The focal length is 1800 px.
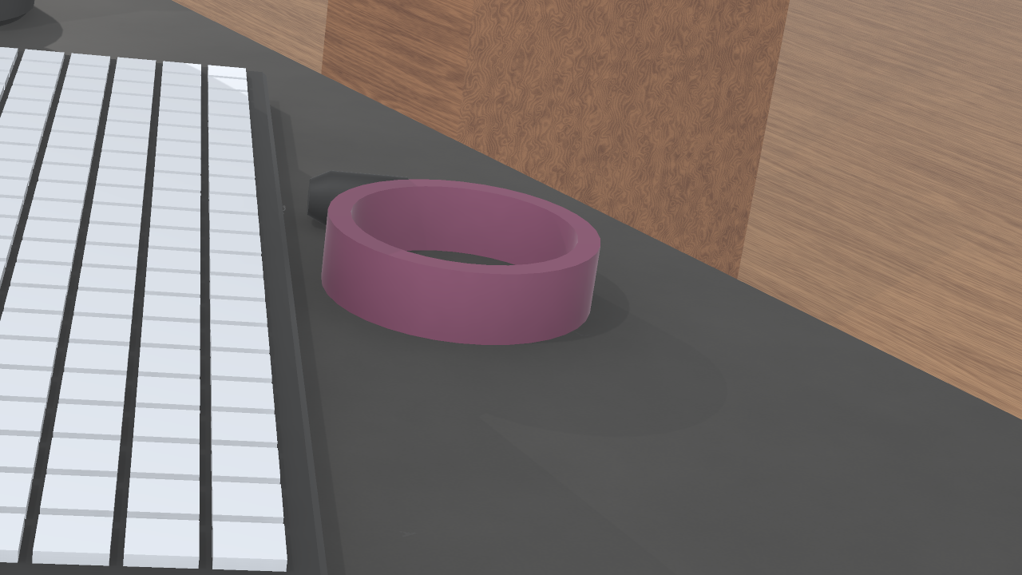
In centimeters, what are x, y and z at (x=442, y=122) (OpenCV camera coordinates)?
(-7.2, -17.3, 188.7)

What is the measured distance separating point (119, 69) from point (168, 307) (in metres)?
0.255

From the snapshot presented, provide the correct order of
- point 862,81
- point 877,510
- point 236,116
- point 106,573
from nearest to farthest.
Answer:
1. point 106,573
2. point 877,510
3. point 236,116
4. point 862,81

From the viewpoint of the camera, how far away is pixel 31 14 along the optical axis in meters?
0.879

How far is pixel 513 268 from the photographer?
56.3 centimetres

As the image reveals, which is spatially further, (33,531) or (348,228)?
(348,228)

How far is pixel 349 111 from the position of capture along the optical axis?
2.601ft

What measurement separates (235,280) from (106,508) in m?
0.148

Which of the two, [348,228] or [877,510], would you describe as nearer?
[877,510]

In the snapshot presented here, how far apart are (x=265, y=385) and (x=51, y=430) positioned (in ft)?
0.195

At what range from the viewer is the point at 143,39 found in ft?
2.830

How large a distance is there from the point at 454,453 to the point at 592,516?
46 millimetres

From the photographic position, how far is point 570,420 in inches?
20.48

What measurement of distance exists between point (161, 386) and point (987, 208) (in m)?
2.921

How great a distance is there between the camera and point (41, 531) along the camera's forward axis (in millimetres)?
390

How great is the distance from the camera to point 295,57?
358.1cm

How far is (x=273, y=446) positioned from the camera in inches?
17.51

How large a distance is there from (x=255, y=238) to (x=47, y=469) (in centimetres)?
17.3

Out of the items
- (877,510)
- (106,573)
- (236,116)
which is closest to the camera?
(106,573)

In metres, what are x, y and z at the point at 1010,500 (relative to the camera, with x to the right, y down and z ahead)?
(0.142, 0.060, 0.509)

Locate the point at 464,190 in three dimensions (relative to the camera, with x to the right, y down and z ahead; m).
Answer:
(-0.016, -0.034, 0.633)

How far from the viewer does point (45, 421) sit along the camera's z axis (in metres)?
0.445
